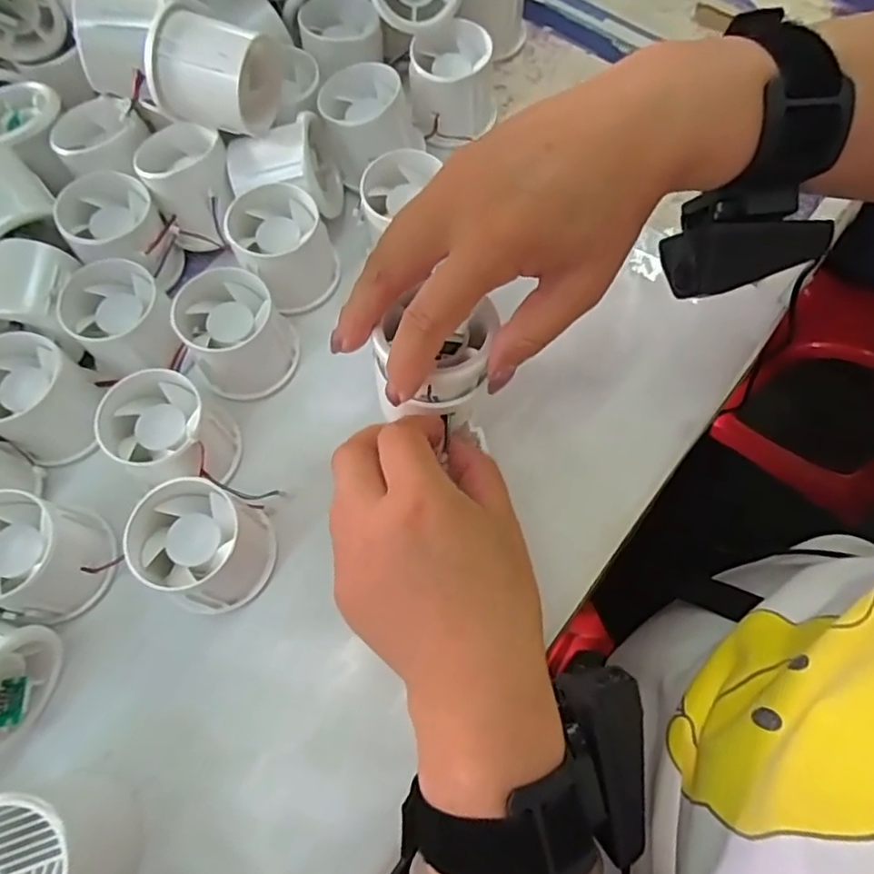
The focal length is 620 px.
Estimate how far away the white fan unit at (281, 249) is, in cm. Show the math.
Endpoints: (253, 188), (318, 306)
Real span ≈ 7.8 cm
Span in the image = √((318 − 253)² + (306 − 188)²) = 135 px
Distance from the camera = focal length × real span ÷ span in the image = 620 × 7.8 ÷ 135 = 35.8 cm
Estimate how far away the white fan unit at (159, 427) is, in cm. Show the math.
Endpoints: (93, 427), (238, 428)
Real span ≈ 7.4 cm
Span in the image = √((238 − 93)² + (428 − 427)²) = 145 px
Distance from the camera = focal length × real span ÷ span in the image = 620 × 7.4 ÷ 145 = 31.6 cm
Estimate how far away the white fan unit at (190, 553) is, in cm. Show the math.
Endpoints: (133, 511), (268, 580)
Real span ≈ 7.3 cm
Span in the image = √((268 − 133)² + (580 − 511)²) = 152 px
Distance from the camera = focal length × real span ÷ span in the image = 620 × 7.3 ÷ 152 = 29.8 cm
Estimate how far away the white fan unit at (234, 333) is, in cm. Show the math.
Endpoints: (197, 274), (276, 391)
Real span ≈ 7.7 cm
Span in the image = √((276 − 197)² + (391 − 274)²) = 141 px
Distance from the camera = focal length × real span ÷ span in the image = 620 × 7.7 ÷ 141 = 33.9 cm
